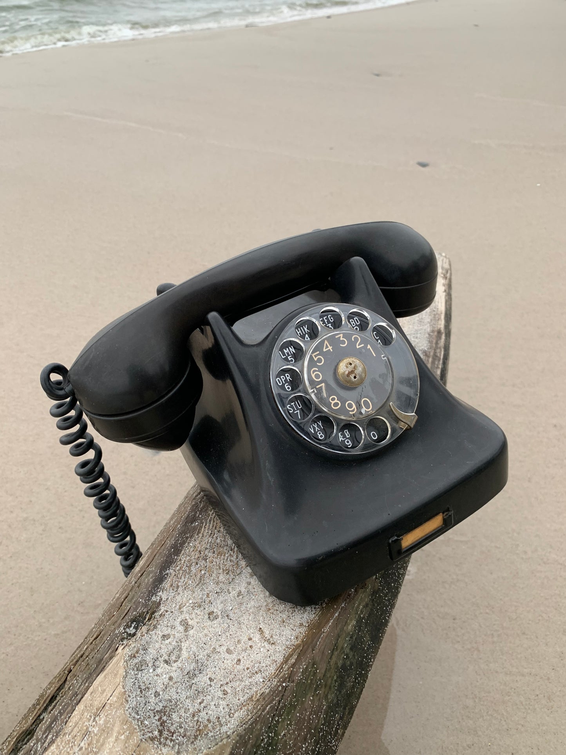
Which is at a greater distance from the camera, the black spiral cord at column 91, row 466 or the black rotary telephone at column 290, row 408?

The black spiral cord

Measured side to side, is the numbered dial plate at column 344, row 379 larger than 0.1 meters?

Nope

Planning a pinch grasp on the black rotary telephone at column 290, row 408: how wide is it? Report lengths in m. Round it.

About 0.23 meters

